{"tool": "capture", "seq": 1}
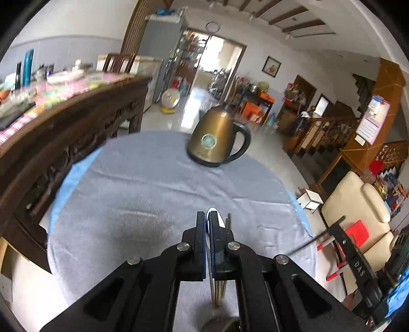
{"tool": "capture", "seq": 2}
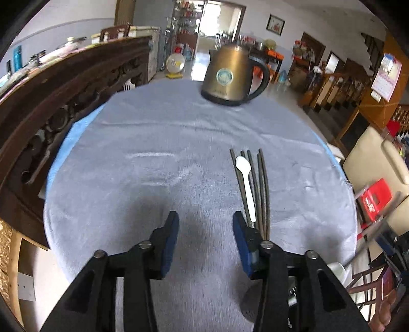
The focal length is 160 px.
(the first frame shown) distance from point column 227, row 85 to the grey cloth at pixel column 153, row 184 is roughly 4560 millimeters
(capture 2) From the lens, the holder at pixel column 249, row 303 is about 160 millimeters away.
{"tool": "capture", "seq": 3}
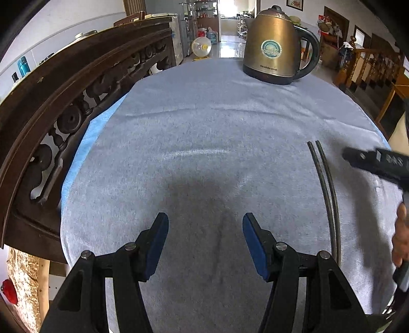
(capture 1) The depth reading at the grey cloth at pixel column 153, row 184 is 427 millimeters.
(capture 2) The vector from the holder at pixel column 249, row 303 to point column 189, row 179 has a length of 226 millimeters.
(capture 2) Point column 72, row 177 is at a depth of 219 millimeters.
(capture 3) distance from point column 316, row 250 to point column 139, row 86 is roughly 502 millimeters
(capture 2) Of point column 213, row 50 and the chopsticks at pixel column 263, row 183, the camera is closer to the chopsticks at pixel column 263, row 183.
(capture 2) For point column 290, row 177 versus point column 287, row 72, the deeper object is point column 287, row 72.
